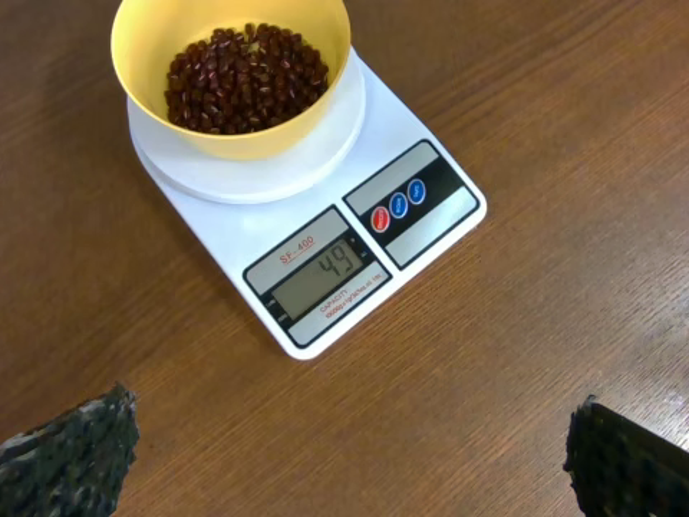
The range from the camera to the spot at pixel (480, 190) is 30.6 cm.
The camera's distance to the spot at pixel (625, 407) comes out to 26.8 cm.
The distance from the camera to the spot at pixel (335, 46) is 25.2 cm.
distance from the spot at pixel (480, 190) to the spot at pixel (253, 355) is roughly 17.8 cm
